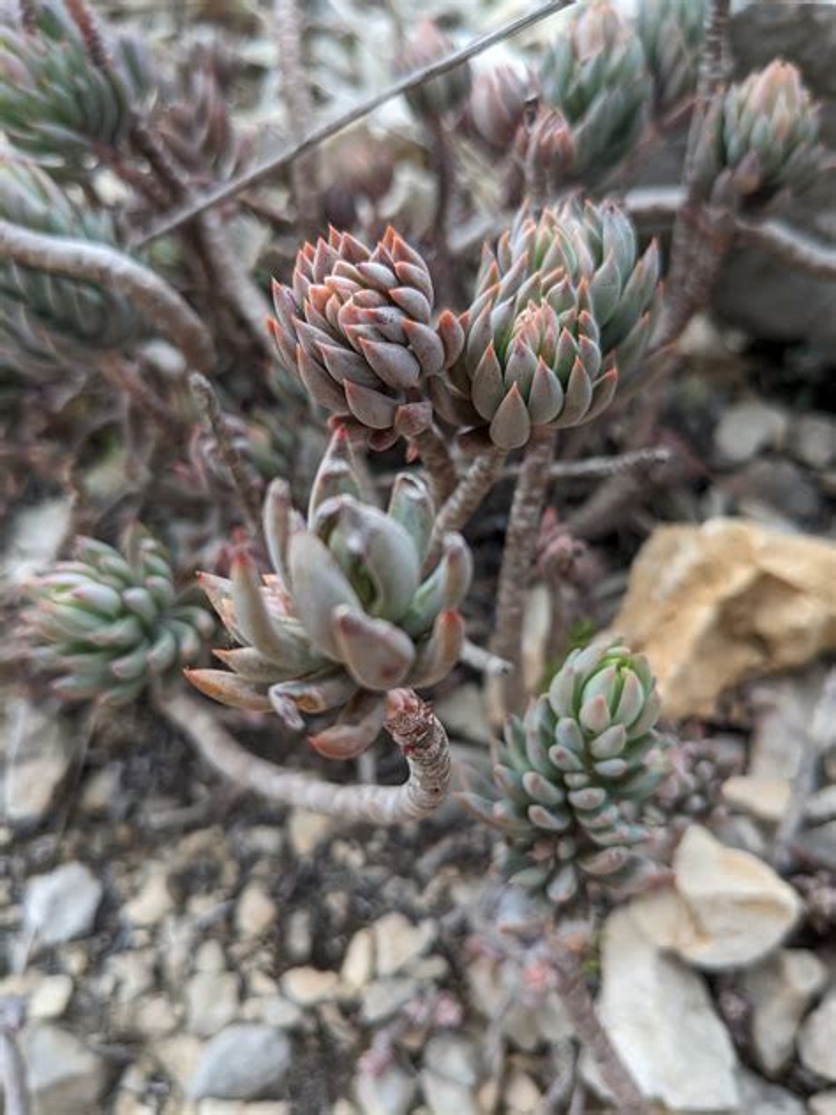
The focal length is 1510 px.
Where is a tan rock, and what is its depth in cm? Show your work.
Location: (718, 905)
Endpoints: (632, 902), (799, 911)
Size in pixels = √((799 − 632)² + (911 − 902)²) = 167 px
Physical size ≈ 2.2 cm
Depth = focal length × physical size ÷ size in pixels = 1510 × 2.2 ÷ 167 = 19.9 cm
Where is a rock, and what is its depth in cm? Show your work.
Location: (664, 1022)
Endpoints: (607, 920), (715, 1110)
Size in pixels = √((715 − 607)² + (1110 − 920)²) = 219 px
Physical size ≈ 2.8 cm
Depth = focal length × physical size ÷ size in pixels = 1510 × 2.8 ÷ 219 = 19.3 cm
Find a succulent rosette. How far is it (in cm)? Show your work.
Location: (341, 606)
Endpoints: (277, 711), (418, 482)
Size in pixels = √((418 − 277)² + (711 − 482)²) = 269 px
Physical size ≈ 2.6 cm
Depth = focal length × physical size ÷ size in pixels = 1510 × 2.6 ÷ 269 = 14.6 cm
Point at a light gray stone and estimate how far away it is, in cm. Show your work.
Location: (242, 1062)
Endpoints: (189, 1087), (288, 1041)
Size in pixels = √((288 − 189)² + (1087 − 1041)²) = 109 px
Physical size ≈ 1.4 cm
Depth = focal length × physical size ÷ size in pixels = 1510 × 1.4 ÷ 109 = 19.4 cm
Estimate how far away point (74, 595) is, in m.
0.186
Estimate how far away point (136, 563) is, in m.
0.197
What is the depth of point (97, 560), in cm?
19.1
